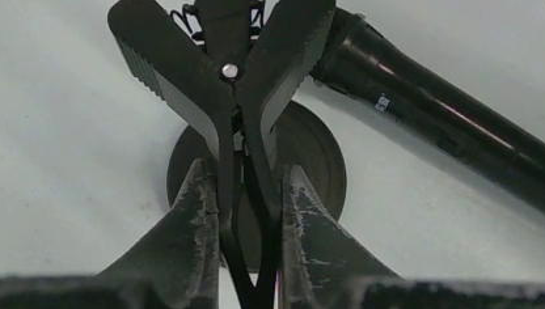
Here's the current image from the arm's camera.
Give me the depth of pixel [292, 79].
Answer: Roughly 13.3 cm
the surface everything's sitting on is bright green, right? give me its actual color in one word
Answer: white
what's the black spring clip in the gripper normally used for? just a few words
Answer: clamping or holding things
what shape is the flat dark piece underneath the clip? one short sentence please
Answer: it's round, like a disc.
